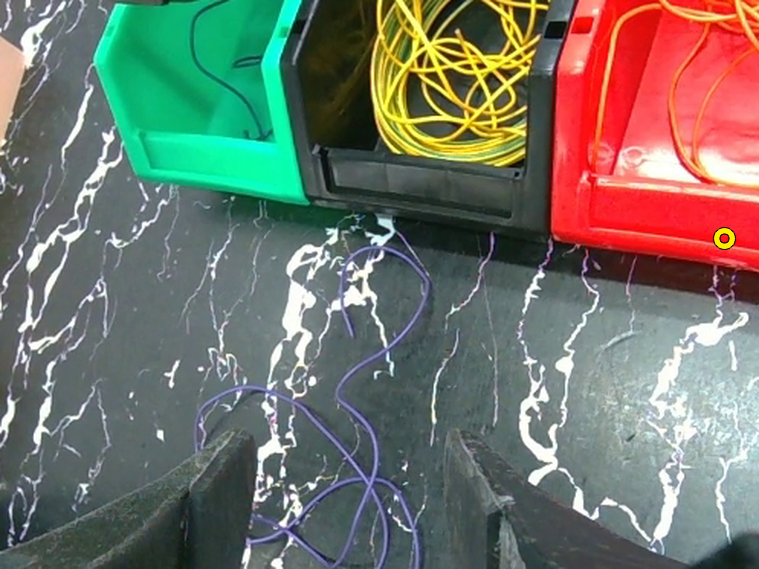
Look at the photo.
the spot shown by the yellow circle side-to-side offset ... right 5 inches
